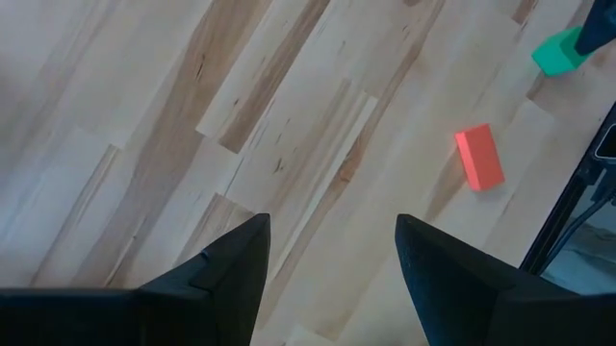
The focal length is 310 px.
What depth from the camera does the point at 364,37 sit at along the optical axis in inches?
11.60

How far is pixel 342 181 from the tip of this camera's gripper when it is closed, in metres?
0.19

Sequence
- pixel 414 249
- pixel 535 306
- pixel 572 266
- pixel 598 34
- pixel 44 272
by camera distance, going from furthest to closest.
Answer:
1. pixel 572 266
2. pixel 44 272
3. pixel 598 34
4. pixel 414 249
5. pixel 535 306

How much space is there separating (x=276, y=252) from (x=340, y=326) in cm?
10.1

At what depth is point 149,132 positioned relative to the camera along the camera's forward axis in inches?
10.75

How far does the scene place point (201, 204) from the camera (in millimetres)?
284

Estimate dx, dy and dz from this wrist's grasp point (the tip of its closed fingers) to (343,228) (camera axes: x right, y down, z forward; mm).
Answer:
(22, 32, 195)

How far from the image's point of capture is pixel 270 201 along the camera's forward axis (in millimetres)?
293

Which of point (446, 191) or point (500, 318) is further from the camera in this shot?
point (446, 191)

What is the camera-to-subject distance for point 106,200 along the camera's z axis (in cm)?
27.2

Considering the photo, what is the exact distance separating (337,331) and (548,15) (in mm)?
390

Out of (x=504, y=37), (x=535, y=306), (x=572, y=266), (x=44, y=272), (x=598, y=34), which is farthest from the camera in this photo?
(x=572, y=266)

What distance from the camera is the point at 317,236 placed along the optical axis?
30.2cm

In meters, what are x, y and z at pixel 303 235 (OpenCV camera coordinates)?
(-0.006, 0.057, 0.300)

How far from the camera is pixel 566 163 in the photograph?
0.34 m

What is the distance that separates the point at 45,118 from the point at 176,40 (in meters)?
0.13

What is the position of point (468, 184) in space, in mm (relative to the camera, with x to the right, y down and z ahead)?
(164, 8, 321)

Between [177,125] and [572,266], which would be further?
[572,266]

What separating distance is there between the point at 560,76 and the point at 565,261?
0.20 metres

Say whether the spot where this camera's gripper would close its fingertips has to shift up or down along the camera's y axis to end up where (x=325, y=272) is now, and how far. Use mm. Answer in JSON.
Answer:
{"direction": "down", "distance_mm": 75}

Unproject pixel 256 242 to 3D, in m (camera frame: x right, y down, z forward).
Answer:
(-0.014, 0.018, 0.084)

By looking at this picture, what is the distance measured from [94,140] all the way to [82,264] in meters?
0.11

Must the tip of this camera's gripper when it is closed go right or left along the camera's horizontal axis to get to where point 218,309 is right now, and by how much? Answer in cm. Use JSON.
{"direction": "left", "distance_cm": 2.7}

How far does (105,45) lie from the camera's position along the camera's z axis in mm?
263

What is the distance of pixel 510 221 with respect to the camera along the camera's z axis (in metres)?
0.33

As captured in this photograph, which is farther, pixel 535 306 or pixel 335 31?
pixel 335 31

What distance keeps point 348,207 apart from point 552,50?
0.821 ft
